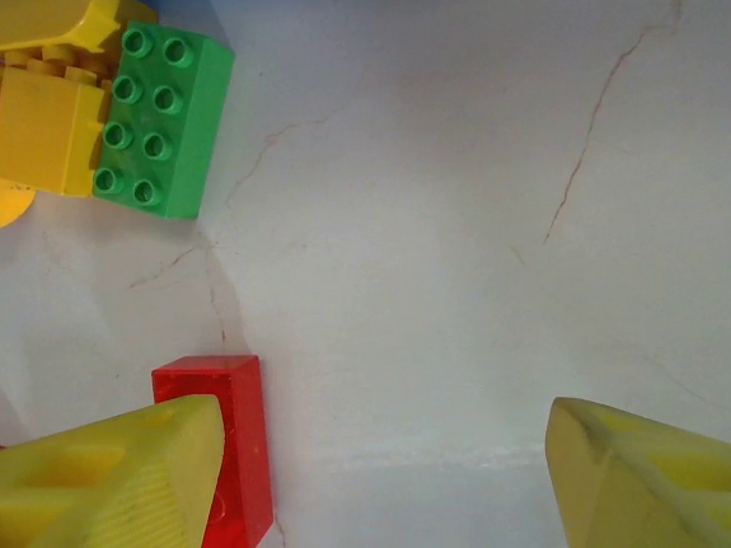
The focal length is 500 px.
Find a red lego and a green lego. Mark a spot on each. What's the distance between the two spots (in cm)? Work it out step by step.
Red lego: at (242, 516), depth ≈ 16.7 cm
Green lego: at (173, 76), depth ≈ 16.8 cm
Gap across the image ≈ 15.0 cm
Depth gap = 16.8 − 16.7 = 0.1 cm
Distance = √(gap across the image² + depth gap²) = √(15.0² + 0.1²) = 15.0 cm
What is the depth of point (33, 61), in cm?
17.0
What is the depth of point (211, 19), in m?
0.18
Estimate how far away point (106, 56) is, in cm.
18.0
